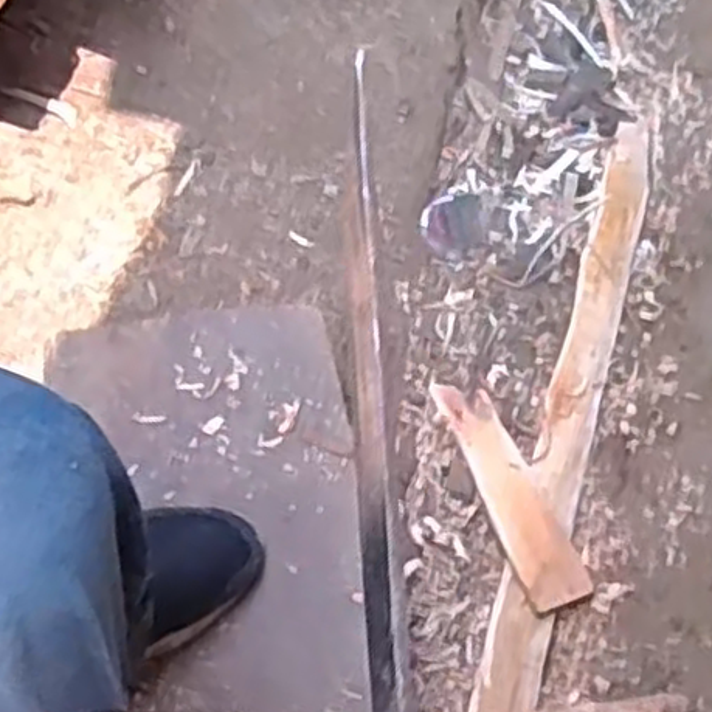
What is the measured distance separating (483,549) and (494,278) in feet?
1.035

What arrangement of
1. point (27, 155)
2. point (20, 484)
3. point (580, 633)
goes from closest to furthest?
1. point (20, 484)
2. point (580, 633)
3. point (27, 155)

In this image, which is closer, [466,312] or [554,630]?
[554,630]

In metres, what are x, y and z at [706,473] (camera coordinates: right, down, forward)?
(0.349, 0.117, 1.015)

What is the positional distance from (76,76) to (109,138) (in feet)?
0.298

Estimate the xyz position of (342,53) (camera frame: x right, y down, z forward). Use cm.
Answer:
(-1.6, -35.8, 121.7)

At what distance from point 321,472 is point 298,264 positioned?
0.294m

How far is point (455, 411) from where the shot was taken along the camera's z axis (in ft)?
3.480

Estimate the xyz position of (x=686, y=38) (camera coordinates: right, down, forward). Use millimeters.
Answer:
(422, -406, 1290)

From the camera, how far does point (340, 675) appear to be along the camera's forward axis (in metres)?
0.809

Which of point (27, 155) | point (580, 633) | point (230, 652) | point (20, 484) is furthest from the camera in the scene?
point (27, 155)

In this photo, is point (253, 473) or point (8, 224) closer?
point (253, 473)

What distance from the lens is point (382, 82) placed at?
1169 mm

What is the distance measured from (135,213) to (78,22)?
10.27 inches

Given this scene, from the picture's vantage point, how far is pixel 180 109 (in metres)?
1.177

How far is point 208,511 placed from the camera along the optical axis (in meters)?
0.806

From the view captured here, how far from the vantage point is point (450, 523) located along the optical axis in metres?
1.025

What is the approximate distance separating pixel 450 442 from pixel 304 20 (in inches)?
21.77

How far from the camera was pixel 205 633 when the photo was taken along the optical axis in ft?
2.645

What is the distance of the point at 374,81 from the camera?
1160 mm

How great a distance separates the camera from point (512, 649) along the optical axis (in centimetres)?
96.7

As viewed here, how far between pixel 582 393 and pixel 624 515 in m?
0.134

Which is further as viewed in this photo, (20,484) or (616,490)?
(616,490)
